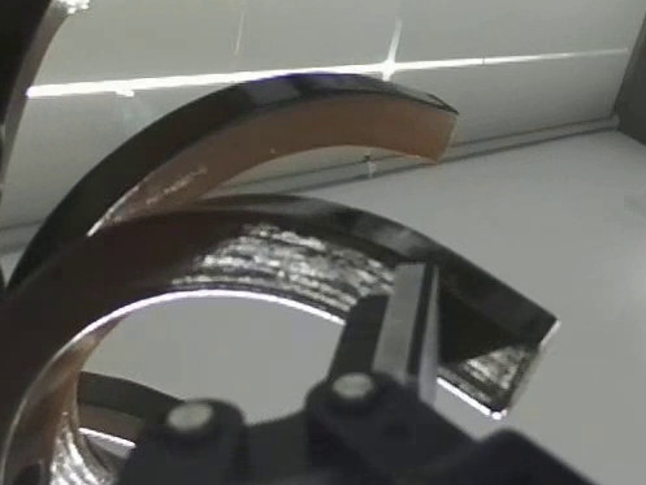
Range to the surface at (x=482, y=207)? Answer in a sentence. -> I'd say 356 centimetres.
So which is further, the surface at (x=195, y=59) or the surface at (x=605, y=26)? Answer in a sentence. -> The surface at (x=605, y=26) sits farther back.
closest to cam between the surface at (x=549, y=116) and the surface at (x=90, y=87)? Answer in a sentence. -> The surface at (x=90, y=87) is nearer the lens.
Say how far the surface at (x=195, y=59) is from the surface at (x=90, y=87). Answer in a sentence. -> It comes to 33 centimetres.
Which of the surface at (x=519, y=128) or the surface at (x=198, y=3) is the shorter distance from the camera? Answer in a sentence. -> Pretty sure it's the surface at (x=198, y=3).
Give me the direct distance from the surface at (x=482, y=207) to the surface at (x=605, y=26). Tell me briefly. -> 133 centimetres
